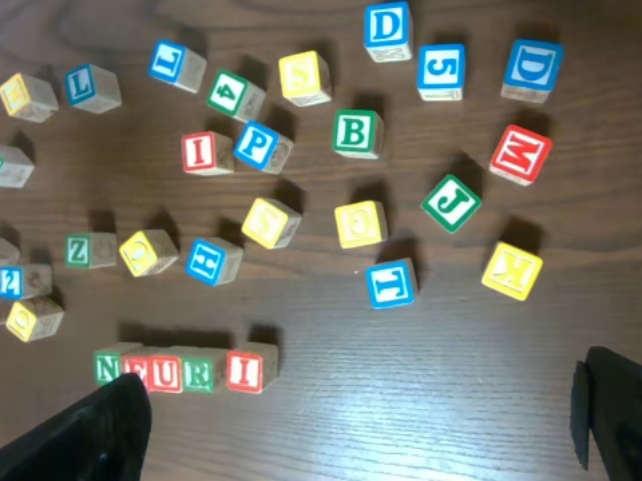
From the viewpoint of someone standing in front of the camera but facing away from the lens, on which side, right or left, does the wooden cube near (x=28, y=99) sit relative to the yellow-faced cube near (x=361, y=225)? left
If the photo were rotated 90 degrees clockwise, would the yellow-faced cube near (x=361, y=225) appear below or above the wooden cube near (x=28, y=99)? below
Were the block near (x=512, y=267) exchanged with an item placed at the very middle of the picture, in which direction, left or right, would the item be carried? right
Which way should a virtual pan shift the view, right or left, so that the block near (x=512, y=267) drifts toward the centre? right
